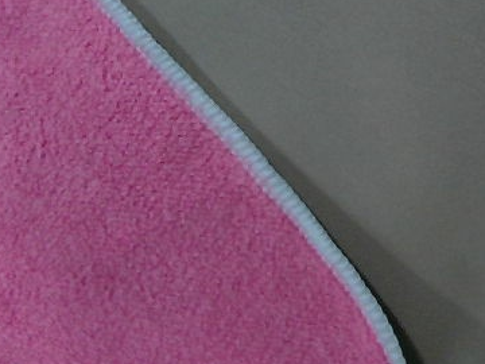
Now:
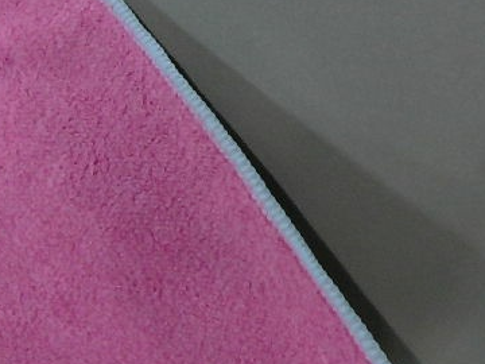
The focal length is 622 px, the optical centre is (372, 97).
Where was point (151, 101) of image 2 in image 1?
[113, 75]
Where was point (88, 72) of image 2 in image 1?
[39, 41]
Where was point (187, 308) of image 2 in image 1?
[142, 310]
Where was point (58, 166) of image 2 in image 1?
[2, 147]
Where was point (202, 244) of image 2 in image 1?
[161, 239]
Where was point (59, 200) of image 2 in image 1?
[2, 185]
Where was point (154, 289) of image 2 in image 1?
[104, 288]
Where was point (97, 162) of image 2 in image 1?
[45, 144]
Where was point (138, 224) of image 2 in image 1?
[89, 214]
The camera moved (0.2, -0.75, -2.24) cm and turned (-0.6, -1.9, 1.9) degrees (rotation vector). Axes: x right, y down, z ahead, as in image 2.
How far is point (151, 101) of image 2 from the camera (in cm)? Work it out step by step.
Same point in image 1: (113, 75)
Lens distortion: small
Without the rotation = (113, 75) rotated by (0.6, 1.9, -1.9) degrees = (136, 77)
Disparity in y = 77 - 101 = -24 px
Pixels from centre = 77 - 97 = -20 px
Depth = (focal length · move down - pixels from centre · move ahead) / disparity = (622 · (-0.75) - (-20) · (-2.24)) / (-24) = (-466.5 - 44.8) / (-24) = -511.3 / (-24) = 21.3 cm
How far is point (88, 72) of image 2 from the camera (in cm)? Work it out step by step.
Same point in image 1: (39, 41)
Lens distortion: small
Without the rotation = (39, 41) rotated by (0.6, 1.9, -1.9) degrees = (63, 46)
Disparity in y = 46 - 72 = -26 px
Pixels from centre = 46 - 97 = -51 px
Depth = (focal length · move down - pixels from centre · move ahead) / disparity = (622 · (-0.75) - (-51) · (-2.24)) / (-26) = (-466.5 - 114.24) / (-26) = -580.74 / (-26) = 22.3 cm
